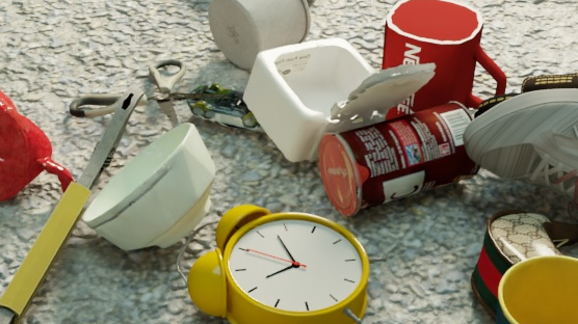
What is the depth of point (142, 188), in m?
0.731
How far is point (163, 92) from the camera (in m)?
0.896
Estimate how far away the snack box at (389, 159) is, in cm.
80.6
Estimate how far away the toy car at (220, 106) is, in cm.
89.3
